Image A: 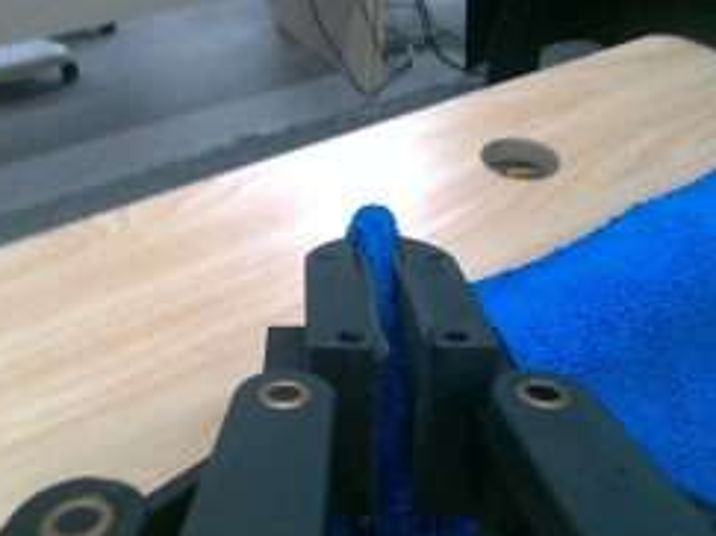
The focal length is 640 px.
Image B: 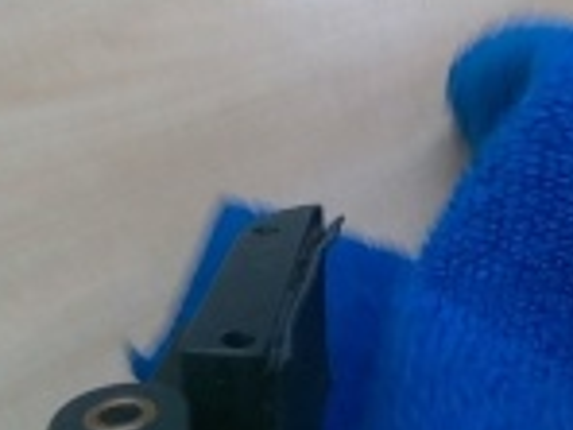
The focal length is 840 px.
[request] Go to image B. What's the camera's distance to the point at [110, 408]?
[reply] Roughly 71 mm.
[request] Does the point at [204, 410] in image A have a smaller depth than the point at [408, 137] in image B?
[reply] Nope.
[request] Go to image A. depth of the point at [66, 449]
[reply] Roughly 251 mm.
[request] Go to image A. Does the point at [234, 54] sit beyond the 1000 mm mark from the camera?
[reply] Yep.
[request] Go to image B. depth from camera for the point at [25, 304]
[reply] Roughly 154 mm.
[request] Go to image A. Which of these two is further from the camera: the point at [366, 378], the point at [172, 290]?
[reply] The point at [172, 290].
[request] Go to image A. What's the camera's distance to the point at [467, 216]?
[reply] Roughly 370 mm.
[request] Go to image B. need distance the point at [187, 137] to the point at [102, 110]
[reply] Roughly 19 mm.
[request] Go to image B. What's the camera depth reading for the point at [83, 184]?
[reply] Roughly 167 mm.
